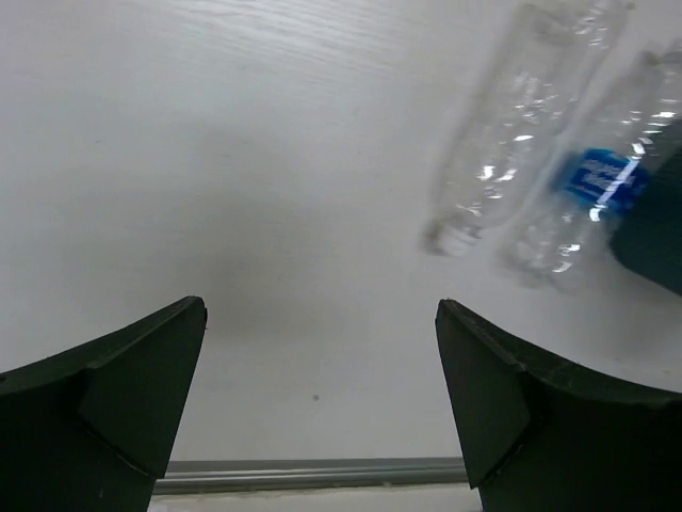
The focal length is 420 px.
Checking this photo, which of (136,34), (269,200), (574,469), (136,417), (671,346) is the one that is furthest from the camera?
(671,346)

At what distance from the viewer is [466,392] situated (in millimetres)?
116

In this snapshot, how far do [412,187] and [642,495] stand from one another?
0.322m

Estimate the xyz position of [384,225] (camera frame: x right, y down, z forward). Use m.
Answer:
(0.045, -0.030, 0.367)

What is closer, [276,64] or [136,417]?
[136,417]

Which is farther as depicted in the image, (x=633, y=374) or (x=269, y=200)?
(x=633, y=374)

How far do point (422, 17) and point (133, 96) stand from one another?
0.722 ft

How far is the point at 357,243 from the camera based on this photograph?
36.8cm

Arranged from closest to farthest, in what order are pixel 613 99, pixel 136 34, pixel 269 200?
pixel 136 34 → pixel 269 200 → pixel 613 99

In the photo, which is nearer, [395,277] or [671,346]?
[395,277]

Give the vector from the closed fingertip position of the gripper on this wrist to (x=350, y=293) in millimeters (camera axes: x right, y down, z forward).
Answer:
(21, 14, 234)

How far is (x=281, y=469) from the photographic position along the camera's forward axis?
43.9cm

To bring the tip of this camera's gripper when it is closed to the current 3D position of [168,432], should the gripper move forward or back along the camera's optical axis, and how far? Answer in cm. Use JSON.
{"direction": "back", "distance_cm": 2.9}

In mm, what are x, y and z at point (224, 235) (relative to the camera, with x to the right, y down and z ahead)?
(-88, -20, 339)

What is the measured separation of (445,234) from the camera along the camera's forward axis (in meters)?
0.384

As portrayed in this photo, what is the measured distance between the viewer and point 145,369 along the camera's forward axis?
0.106 m

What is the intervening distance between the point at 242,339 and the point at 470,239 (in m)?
0.229

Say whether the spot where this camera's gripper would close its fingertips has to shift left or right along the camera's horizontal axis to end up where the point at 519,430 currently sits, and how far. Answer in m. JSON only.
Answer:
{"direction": "right", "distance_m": 0.042}

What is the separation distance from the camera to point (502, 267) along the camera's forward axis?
411 millimetres

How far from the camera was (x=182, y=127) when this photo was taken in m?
0.305

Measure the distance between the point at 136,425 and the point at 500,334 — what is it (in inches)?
3.66

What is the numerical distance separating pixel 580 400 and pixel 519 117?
35.3cm

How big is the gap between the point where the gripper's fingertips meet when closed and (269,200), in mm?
204

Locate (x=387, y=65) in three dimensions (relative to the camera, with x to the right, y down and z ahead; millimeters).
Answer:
(42, -150, 321)

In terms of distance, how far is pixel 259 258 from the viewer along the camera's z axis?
35.2 cm

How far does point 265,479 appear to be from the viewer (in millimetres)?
439

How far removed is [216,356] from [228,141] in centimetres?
18.8
